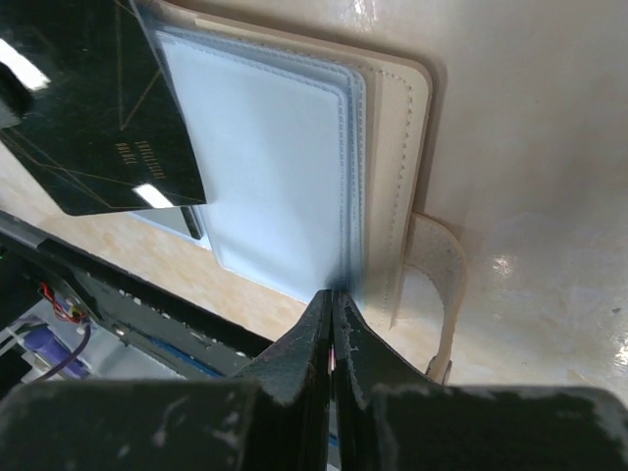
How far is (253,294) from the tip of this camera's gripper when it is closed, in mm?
70

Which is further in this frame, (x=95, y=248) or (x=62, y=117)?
(x=95, y=248)

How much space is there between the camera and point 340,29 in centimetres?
8.9

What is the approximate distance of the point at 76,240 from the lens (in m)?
0.321

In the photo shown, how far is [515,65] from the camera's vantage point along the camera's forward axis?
0.242 feet

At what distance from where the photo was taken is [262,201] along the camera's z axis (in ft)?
0.443

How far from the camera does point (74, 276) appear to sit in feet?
1.292

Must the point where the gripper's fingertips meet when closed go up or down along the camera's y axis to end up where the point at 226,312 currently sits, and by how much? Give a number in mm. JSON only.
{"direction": "down", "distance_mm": 22}

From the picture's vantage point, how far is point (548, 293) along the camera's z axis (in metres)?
0.104

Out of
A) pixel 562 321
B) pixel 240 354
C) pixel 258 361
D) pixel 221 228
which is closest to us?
pixel 258 361

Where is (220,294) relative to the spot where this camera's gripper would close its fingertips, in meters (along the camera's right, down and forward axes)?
(-0.057, 0.010, 0.083)

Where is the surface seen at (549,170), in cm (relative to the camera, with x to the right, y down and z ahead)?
(4.8, -1.3, 8.3)

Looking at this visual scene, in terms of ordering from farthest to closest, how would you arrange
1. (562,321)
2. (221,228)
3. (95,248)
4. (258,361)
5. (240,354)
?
(95,248) > (240,354) > (221,228) > (562,321) > (258,361)

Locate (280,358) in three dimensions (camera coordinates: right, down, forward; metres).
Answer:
(-0.007, 0.025, 0.086)

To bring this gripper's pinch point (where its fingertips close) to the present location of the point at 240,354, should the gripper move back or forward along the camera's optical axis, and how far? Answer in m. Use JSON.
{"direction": "forward", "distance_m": 0.134}

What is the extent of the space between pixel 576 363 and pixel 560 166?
0.065 meters

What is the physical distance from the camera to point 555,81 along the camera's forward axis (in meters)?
0.072

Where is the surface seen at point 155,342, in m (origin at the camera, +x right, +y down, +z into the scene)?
(-0.138, 0.094, 0.380)

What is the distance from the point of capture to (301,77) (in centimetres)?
9.6

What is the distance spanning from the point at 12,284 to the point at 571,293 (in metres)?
0.487

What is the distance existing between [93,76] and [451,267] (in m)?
0.109

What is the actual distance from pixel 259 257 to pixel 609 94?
119 millimetres

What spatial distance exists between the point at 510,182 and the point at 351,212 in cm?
4.3

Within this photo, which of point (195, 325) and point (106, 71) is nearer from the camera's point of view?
point (106, 71)

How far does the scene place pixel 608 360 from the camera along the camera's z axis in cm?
10.7

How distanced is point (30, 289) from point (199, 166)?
1.299 ft
